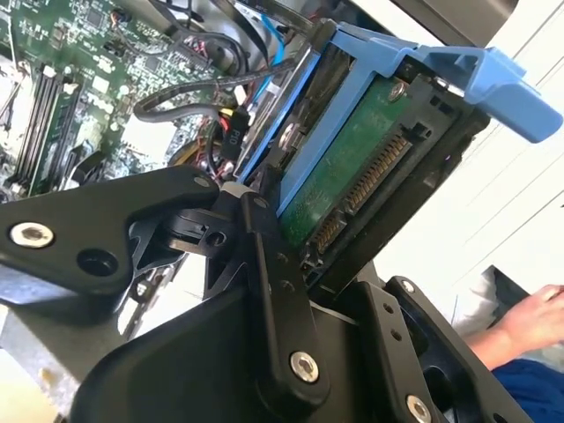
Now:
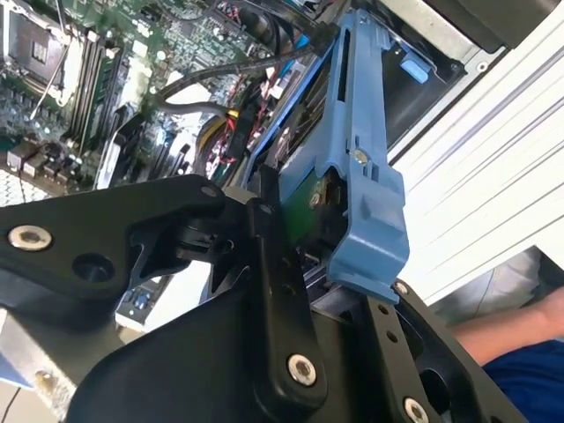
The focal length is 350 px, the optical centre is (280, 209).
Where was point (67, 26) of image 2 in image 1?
[19, 63]
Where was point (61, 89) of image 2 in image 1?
[7, 130]
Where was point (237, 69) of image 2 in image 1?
[217, 84]
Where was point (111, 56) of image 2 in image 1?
[69, 92]
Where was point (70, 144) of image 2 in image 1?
[15, 189]
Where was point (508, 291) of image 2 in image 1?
[473, 314]
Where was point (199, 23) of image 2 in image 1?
[164, 58]
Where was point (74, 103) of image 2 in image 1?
[23, 144]
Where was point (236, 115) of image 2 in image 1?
[230, 112]
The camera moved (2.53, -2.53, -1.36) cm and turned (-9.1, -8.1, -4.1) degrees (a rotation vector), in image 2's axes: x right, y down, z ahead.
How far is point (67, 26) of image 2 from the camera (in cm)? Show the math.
In image 1: (19, 63)
Lens distortion: small
Corrected for the turn = (19, 63) rotated by (9.1, 8.1, 4.1) degrees = (84, -7)
Shift in y = -7 − 26 = -33 px
Pixels from centre = -7 − 209 = -216 px
Depth = (focal length × move down − pixels from centre × move ahead) / shift = (350 × (-2.53) − (-216) × (-1.36)) / (-33) = (-885.5 − 293.76) / (-33) = -1179.26 / (-33) = 35.7 cm
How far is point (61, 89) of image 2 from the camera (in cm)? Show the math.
In image 1: (7, 130)
Lens distortion: small
Corrected for the turn = (7, 130) rotated by (9.1, 8.1, 4.1) degrees = (76, 62)
Shift in y = 62 − 89 = -27 px
Pixels from centre = 62 − 209 = -147 px
Depth = (focal length × move down − pixels from centre × move ahead) / shift = (350 × (-2.53) − (-147) × (-1.36)) / (-27) = (-885.5 − 199.92) / (-27) = -1085.42 / (-27) = 40.2 cm
